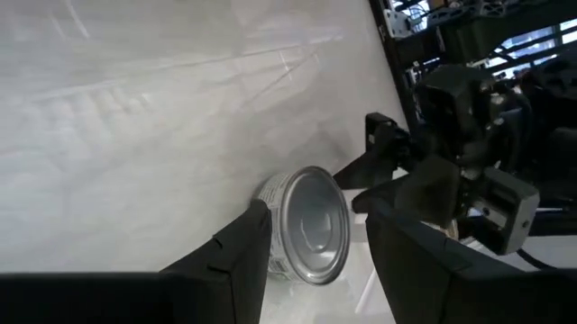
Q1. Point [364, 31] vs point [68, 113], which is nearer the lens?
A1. Of point [364, 31] and point [68, 113], the lower depth value goes to point [68, 113].

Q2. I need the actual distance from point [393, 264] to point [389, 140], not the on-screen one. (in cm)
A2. From point [393, 264] to point [389, 140] it is 20.0 cm.

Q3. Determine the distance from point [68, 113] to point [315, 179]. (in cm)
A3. Point [68, 113] and point [315, 179] sit about 14.9 cm from each other.

